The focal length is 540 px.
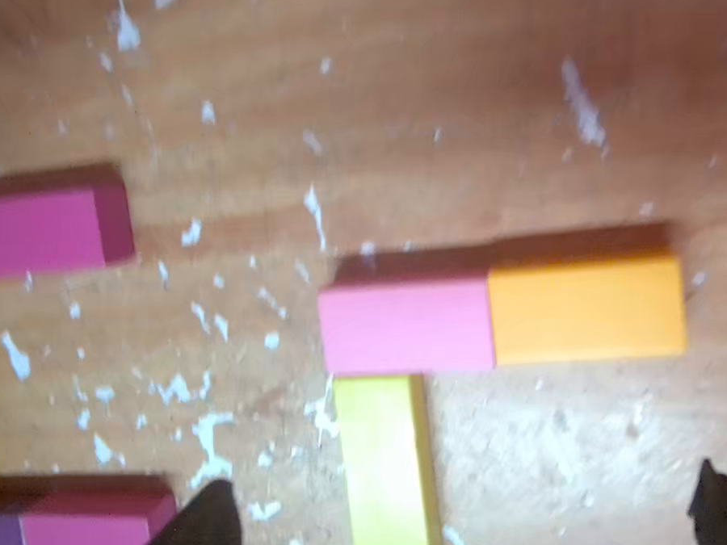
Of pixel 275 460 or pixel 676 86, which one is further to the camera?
pixel 275 460

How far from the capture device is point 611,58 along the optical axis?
163 mm

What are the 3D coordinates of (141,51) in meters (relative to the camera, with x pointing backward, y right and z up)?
(-0.226, -0.085, 0.082)

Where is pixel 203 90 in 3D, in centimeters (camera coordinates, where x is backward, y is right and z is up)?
(-22.0, -6.0, 6.7)

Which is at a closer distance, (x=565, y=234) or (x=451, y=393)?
(x=565, y=234)

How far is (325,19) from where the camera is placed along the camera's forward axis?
0.643 feet

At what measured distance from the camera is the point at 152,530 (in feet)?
0.81

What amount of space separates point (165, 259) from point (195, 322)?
0.03 m

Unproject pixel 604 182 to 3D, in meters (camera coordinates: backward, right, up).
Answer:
(-0.172, 0.082, 0.029)

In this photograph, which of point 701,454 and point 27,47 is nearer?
point 701,454

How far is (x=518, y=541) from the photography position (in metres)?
0.21

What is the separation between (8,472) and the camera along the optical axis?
291 mm

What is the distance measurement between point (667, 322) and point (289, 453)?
153 mm

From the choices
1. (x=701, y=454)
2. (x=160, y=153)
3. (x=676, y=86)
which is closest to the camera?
(x=676, y=86)

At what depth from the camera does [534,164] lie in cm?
17.9

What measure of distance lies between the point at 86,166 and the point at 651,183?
8.72 inches

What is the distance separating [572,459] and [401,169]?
0.12 m

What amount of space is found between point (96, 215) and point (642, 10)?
208 millimetres

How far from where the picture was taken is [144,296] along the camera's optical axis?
0.25 m

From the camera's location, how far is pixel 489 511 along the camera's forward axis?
0.691ft

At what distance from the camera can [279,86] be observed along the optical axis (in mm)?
208

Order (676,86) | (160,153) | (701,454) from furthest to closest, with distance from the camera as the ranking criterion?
1. (160,153)
2. (701,454)
3. (676,86)

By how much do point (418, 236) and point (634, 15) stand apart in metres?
0.10
